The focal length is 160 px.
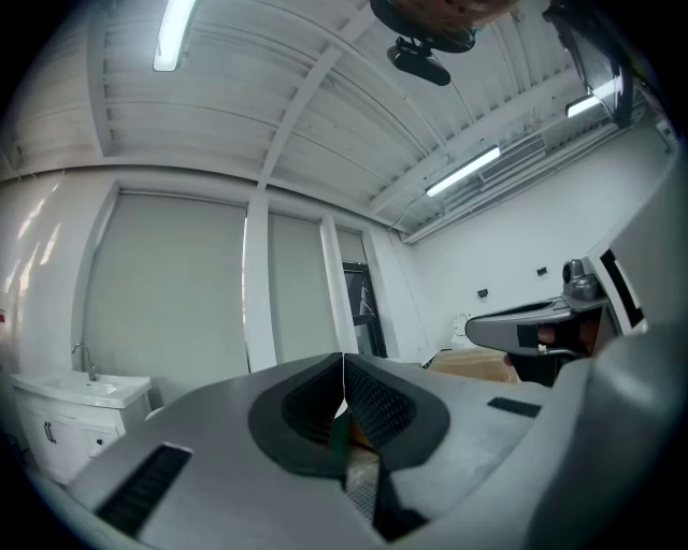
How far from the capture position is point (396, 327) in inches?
92.23

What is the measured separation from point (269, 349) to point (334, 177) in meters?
2.139

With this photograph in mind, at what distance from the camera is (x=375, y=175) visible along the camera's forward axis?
6.767 ft

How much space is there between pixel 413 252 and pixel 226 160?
3.674 meters

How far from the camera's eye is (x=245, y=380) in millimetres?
65

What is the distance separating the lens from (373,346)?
2.457 meters

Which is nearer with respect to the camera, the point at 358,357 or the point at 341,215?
the point at 358,357

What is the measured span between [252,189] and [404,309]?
2.780m

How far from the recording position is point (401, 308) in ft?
8.408

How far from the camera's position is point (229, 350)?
3.817 ft

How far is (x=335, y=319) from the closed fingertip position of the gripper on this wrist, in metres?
1.905

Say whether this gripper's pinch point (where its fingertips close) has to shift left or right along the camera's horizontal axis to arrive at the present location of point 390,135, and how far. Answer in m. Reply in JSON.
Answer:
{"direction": "right", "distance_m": 0.530}

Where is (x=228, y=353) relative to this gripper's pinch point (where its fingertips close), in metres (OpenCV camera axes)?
(-0.997, 0.620, 1.038)

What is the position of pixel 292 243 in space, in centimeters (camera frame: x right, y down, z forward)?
(-62.7, -40.0, 194.0)

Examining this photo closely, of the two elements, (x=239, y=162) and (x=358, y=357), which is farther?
(x=239, y=162)

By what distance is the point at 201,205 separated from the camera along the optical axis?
133.5 cm

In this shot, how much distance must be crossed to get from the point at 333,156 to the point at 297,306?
5.897ft

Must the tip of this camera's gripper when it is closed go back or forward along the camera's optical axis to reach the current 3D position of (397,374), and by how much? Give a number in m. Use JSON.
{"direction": "back", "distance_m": 0.035}

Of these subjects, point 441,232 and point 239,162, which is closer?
point 239,162

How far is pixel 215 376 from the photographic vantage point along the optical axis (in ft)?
3.325

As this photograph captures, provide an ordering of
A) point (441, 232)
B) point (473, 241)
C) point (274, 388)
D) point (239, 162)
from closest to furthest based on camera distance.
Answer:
point (274, 388), point (239, 162), point (473, 241), point (441, 232)

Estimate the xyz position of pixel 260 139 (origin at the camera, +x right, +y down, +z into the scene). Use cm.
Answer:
(-84.1, -138.8, 125.6)

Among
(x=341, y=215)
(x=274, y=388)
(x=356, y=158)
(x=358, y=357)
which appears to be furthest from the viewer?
(x=341, y=215)

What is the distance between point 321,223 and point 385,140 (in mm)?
1379

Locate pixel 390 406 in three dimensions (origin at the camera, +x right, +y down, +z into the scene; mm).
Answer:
(22, 63, 64)

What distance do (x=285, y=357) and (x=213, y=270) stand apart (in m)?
1.082

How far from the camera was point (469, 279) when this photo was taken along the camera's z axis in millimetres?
2666
